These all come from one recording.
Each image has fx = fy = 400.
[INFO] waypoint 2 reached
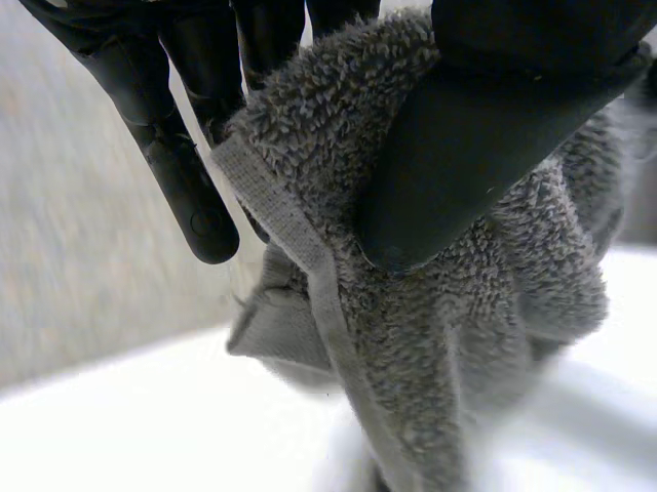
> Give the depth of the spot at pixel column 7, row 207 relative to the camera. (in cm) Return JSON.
{"answer_cm": 56.3}
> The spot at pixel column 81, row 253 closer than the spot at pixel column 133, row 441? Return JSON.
{"answer": false}
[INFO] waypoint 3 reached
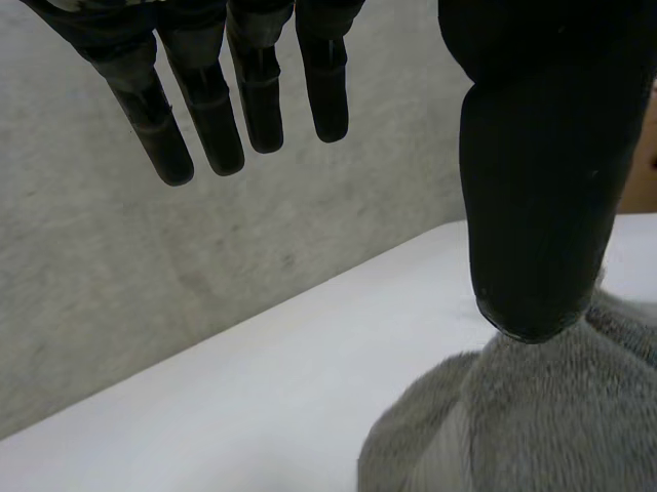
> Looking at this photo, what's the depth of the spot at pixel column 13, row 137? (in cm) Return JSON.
{"answer_cm": 56.6}
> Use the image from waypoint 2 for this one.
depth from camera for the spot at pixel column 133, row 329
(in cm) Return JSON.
{"answer_cm": 64.2}
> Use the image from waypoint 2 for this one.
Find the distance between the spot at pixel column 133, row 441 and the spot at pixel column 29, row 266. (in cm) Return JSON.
{"answer_cm": 32.4}
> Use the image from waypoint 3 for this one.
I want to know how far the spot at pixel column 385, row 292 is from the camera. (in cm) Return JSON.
{"answer_cm": 72.6}
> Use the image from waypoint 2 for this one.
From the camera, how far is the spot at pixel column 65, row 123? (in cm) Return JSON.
{"answer_cm": 57.8}
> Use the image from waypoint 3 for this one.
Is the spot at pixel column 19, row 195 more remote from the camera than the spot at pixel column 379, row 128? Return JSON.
{"answer": false}
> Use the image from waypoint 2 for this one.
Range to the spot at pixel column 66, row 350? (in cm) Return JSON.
{"answer_cm": 60.7}
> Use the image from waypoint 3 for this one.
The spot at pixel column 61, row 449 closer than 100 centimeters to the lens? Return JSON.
{"answer": true}
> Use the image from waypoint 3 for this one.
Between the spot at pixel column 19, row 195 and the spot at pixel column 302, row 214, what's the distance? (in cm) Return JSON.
{"answer_cm": 45.8}
